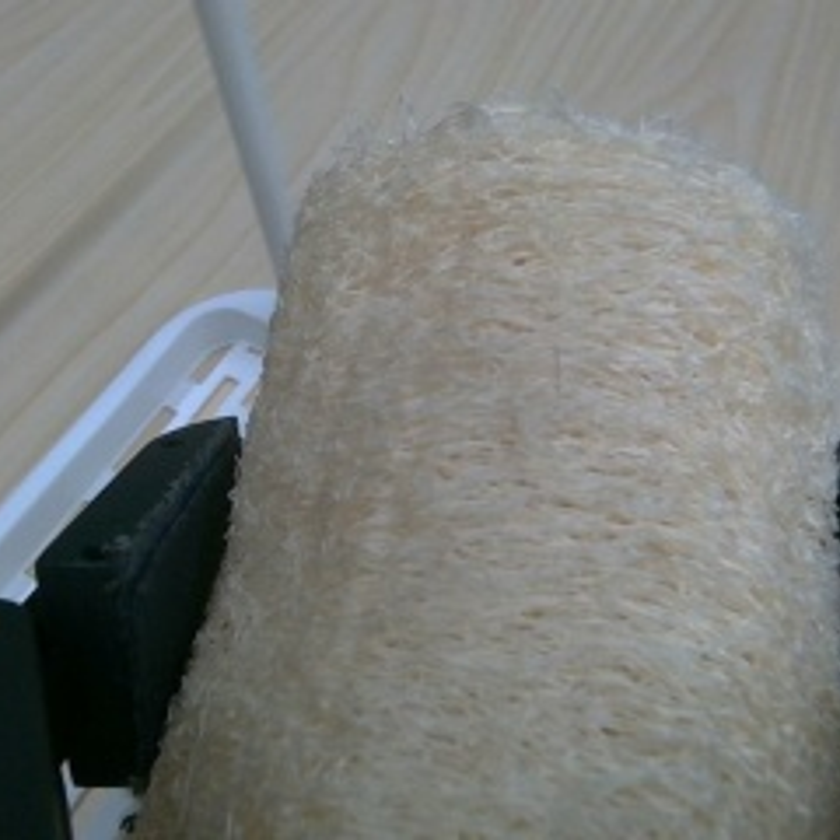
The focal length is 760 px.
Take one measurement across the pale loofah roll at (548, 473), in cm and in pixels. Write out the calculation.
Real size ≈ 5.9 cm
Edge pixels: (241, 471), (833, 475)
Size in pixels = √((833 − 241)² + (475 − 471)²) = 592 px
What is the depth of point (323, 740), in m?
0.057
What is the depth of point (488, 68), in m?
0.275
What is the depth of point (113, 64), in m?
0.281
